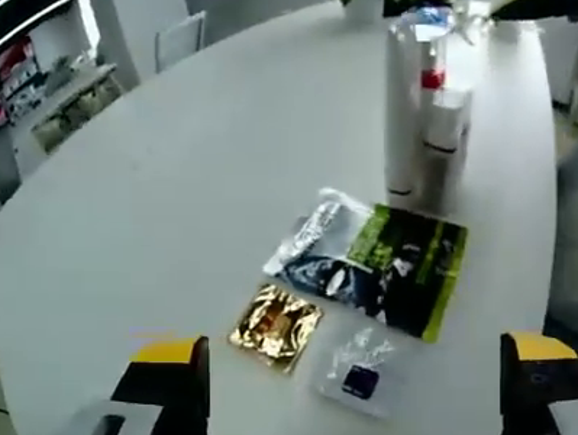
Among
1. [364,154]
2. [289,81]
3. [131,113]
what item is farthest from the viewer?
[131,113]

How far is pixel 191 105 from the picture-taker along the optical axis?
0.628 meters

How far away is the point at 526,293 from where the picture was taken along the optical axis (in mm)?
197

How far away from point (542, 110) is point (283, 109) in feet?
1.477

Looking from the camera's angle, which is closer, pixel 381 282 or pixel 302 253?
pixel 381 282

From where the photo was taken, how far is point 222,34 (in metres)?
2.748

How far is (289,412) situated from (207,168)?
33.3cm

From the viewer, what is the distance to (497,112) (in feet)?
1.233

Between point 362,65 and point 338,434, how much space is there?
0.636 m

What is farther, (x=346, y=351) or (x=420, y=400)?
(x=346, y=351)

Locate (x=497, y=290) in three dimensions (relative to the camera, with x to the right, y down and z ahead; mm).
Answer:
(172, 64, 209)

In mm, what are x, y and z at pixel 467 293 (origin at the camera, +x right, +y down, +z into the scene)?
(145, 65, 218)

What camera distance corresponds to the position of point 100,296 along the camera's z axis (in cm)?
31.3

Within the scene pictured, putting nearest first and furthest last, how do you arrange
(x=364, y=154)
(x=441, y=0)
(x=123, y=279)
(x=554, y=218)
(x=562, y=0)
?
1. (x=562, y=0)
2. (x=554, y=218)
3. (x=123, y=279)
4. (x=364, y=154)
5. (x=441, y=0)

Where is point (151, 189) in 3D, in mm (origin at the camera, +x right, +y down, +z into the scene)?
(-211, -40, 433)

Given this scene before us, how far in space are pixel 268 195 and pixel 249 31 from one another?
1.079m

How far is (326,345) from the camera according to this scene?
0.224 meters

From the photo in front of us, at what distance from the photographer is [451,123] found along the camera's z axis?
0.677ft

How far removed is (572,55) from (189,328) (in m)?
2.324

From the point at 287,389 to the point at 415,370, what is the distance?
9.6 centimetres

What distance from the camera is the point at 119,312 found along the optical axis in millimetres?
292

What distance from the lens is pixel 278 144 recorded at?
42.7 centimetres

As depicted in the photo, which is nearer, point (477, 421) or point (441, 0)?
point (477, 421)
